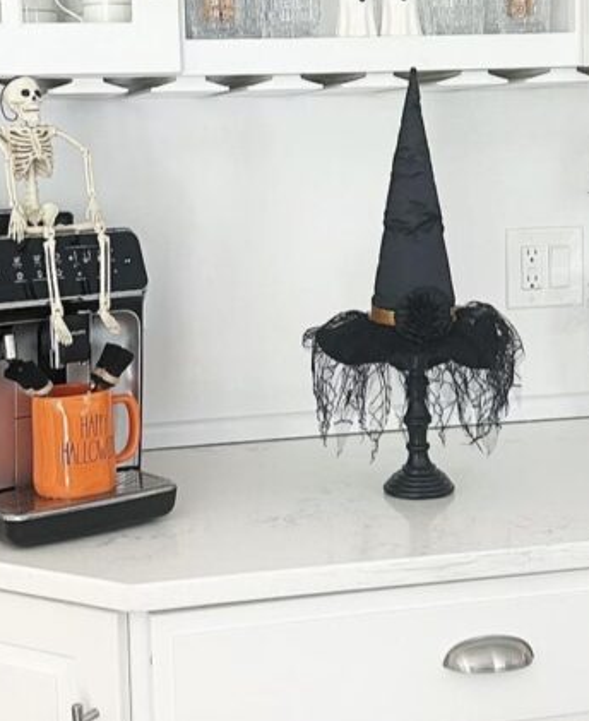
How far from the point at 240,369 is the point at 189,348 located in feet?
0.30

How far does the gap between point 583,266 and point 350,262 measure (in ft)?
1.32

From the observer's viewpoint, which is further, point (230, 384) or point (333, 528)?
point (230, 384)

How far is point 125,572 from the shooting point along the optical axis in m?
1.76

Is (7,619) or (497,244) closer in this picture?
(7,619)

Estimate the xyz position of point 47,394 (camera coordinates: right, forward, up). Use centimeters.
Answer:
(-31, 189, -4)

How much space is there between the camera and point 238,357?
238 centimetres

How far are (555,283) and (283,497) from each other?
69 centimetres

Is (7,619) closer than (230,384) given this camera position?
Yes

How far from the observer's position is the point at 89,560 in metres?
1.81

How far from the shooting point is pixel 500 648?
1849 millimetres

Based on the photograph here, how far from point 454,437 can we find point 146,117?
0.70 metres

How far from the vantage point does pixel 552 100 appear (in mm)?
2432

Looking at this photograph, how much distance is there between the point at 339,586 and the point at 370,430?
47 cm

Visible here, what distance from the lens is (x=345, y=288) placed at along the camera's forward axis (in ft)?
7.89

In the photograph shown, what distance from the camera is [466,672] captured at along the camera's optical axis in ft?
6.03

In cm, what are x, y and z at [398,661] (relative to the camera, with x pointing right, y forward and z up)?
(12, 182, -36)

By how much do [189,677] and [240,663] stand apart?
0.06 meters

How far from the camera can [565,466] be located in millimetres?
2191

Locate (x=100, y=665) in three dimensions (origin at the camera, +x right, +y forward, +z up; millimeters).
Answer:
(-227, 1772, -354)

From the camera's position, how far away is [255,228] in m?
2.36
